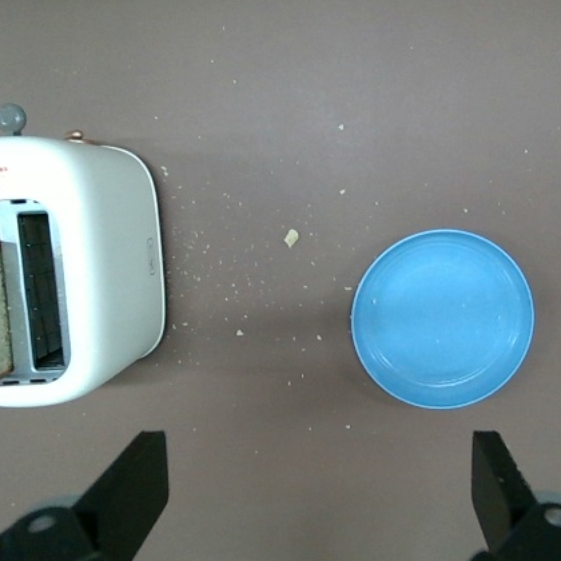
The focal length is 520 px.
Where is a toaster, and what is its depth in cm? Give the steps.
Location: (70, 206)
Opposite edges: (36, 137), (59, 403)
Size in the image = sqrt((59 - 36)**2 + (403 - 137)**2) = 267 px
Real size ~ 21.5 cm
Distance from the camera = focal length * real size / size in the image = 520 * 21.5 / 267 = 41.9 cm
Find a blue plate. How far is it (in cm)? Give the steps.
Location: (444, 306)
Opposite edges: (351, 319), (533, 319)
Size in the image = 533 - 351 = 182 px
Real size ~ 19.8 cm
Distance from the camera = focal length * real size / size in the image = 520 * 19.8 / 182 = 56.6 cm
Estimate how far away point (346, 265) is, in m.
0.576
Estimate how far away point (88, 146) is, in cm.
45.7
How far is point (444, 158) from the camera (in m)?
0.567
